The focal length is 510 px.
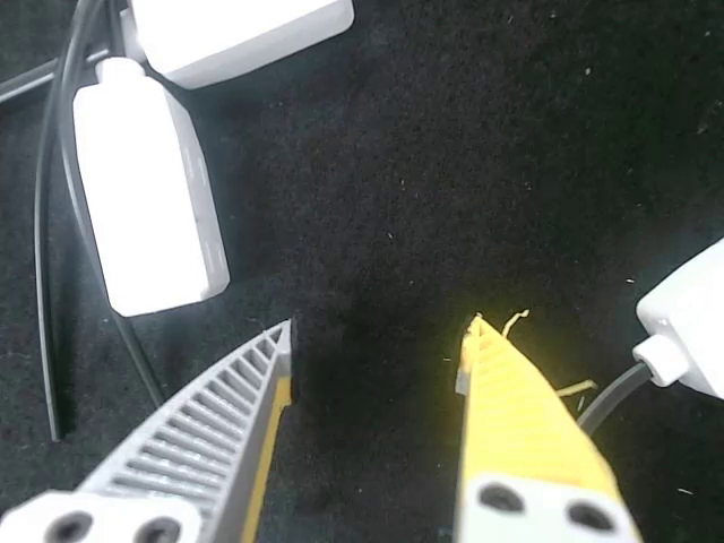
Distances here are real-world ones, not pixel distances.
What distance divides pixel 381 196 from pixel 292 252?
28 mm

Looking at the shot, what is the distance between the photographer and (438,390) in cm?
13.9

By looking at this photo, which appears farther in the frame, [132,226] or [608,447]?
[608,447]

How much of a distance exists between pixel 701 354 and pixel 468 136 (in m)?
0.079

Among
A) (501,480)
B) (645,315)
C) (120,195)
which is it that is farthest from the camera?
(645,315)

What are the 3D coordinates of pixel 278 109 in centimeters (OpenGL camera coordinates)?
(-1.9, 4.1, -13.8)

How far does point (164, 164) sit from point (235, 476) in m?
0.065

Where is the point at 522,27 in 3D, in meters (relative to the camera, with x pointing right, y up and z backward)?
(0.046, 0.063, -0.138)

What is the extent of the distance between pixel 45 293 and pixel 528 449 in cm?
11.8

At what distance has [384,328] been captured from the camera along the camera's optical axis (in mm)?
139

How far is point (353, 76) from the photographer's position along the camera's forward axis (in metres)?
0.138

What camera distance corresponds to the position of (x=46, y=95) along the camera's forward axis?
136mm

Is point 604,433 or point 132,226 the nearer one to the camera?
point 132,226

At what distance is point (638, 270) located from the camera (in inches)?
5.48

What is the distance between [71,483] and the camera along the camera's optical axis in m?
0.139

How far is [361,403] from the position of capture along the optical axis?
0.456ft

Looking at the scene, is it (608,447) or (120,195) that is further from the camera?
(608,447)

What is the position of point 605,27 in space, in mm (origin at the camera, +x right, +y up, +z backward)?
(69, 63, -138)

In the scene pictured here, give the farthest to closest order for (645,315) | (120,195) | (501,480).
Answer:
(645,315), (120,195), (501,480)

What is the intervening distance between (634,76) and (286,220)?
101 mm

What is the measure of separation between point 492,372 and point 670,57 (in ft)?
0.335

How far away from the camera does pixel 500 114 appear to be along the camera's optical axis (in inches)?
5.44

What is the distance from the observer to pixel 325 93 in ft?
0.452
